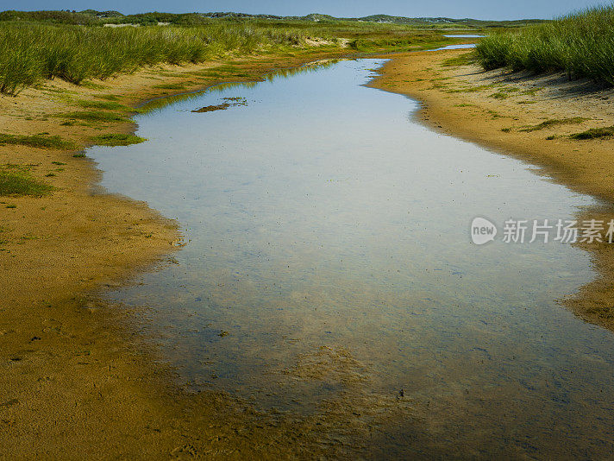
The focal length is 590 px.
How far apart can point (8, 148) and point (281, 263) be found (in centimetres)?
745

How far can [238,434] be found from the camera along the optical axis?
3345 millimetres

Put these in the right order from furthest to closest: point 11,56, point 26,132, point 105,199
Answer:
point 11,56 → point 26,132 → point 105,199

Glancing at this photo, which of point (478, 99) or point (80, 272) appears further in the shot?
point (478, 99)

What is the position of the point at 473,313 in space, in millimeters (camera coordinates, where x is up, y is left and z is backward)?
(-684, -1371, -4840)

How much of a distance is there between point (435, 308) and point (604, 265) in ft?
6.64

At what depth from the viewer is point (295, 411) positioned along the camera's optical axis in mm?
3566

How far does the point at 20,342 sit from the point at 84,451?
4.90ft

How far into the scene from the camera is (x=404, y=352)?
4250 mm

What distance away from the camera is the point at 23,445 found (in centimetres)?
321

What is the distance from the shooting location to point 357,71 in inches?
1277

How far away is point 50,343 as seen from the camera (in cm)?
433

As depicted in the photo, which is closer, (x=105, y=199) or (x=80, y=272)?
(x=80, y=272)

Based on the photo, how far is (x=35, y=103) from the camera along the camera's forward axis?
15.6 meters

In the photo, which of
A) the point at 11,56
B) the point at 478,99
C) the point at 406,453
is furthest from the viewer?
the point at 478,99

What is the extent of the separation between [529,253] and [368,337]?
2574 mm

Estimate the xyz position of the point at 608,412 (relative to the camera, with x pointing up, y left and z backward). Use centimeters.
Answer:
(-109, -181, -352)

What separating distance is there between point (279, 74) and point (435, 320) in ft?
90.6

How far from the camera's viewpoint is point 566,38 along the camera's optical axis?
20.2 m

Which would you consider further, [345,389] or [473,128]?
[473,128]

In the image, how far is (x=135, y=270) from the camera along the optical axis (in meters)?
5.76

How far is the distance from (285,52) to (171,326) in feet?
140

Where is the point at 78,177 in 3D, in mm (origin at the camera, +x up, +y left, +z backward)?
(844, 3631, -9495)
